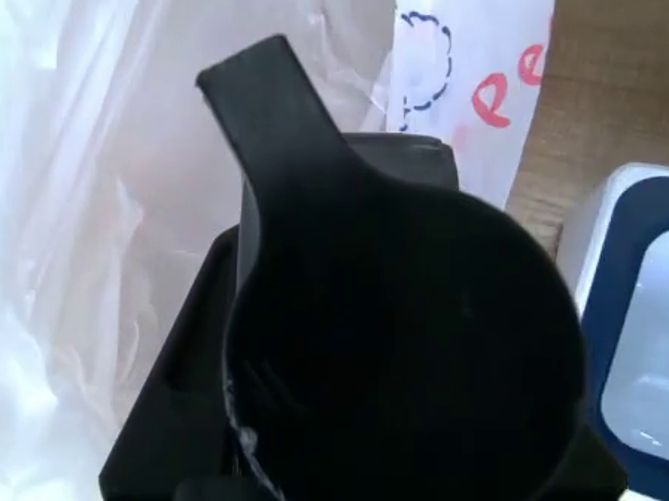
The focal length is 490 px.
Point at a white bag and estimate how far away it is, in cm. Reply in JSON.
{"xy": [470, 45], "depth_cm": 14.1}
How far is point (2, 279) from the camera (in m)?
0.189
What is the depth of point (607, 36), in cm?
21.0
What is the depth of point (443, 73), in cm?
14.7
